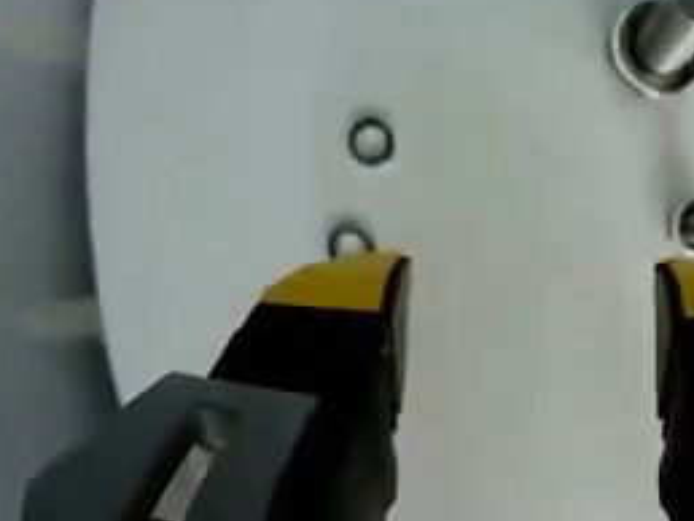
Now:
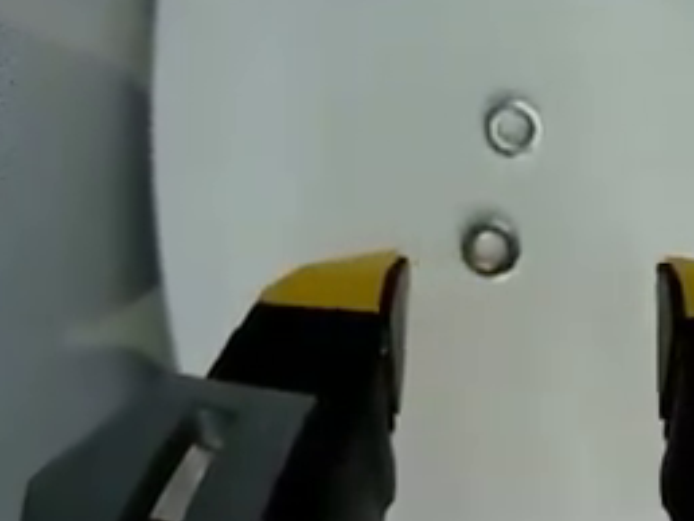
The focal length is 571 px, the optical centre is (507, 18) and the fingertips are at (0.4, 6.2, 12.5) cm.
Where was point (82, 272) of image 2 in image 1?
[24, 269]
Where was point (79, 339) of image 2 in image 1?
[27, 332]
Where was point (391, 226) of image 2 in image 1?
[270, 227]
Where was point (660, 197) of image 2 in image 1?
[508, 209]
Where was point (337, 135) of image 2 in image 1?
[228, 147]
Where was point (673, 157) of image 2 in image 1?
[518, 173]
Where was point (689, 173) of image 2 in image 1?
[533, 189]
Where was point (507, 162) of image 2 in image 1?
[368, 171]
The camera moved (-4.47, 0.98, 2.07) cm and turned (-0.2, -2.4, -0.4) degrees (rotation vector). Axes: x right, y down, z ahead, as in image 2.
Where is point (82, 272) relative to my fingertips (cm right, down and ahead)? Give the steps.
Match in image 1: (24, 269)
Lens distortion: too large to triangulate
Depth by eye ≈ 16.9 cm
Right of the camera ≈ -17.5 cm
Down from the camera ≈ 10.5 cm
Offset = (right, down, depth) - fingertips = (-17.5, 10.5, 16.9) - (0.4, 6.2, 12.5) = (-17.9, 4.3, 4.4) cm
If I closed now, would that point be between the fingertips? no
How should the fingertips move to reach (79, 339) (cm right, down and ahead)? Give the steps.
Match in image 1: (27, 332)
Lens distortion: too large to triangulate
Depth by eye ≈ 15.8 cm
Right of the camera ≈ -17.8 cm
Down from the camera ≈ 13.4 cm
Offset = (right, down, depth) - fingertips = (-17.8, 13.4, 15.8) - (0.4, 6.2, 12.5) = (-18.2, 7.2, 3.3) cm
If I closed now, would that point be between the fingertips? no
